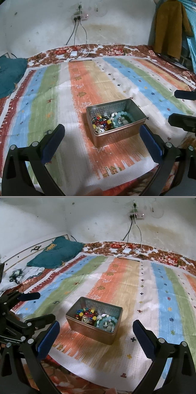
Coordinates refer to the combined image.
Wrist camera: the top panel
Input: Distance, the point at (87, 26) to the point at (139, 30)? Report lengths in inches.
Output: 30.0 in
Input: Say how far the open metal tin at (116, 136) is from the striped cloth at (76, 93). Report lengths in inches.
Output: 10.3 in
Input: hey which is further back, the open metal tin at (116, 136) or the floral sheet at (111, 50)
Output: The floral sheet
Input: How far is the striped cloth at (76, 93) from where the picture was taken? Report lengths in inches.
Output: 15.7 in
Input: Tell me how far into the scene the point at (99, 66) sits, measured from the camera. Report lengths in inches.
Output: 25.0 in
Input: Pick the nearer of the point at (77, 169) and the point at (87, 26).
Output: The point at (77, 169)
Input: Report the depth difference of the point at (115, 75) with respect to the point at (40, 117). Report lengths in inches.
Output: 9.6 in
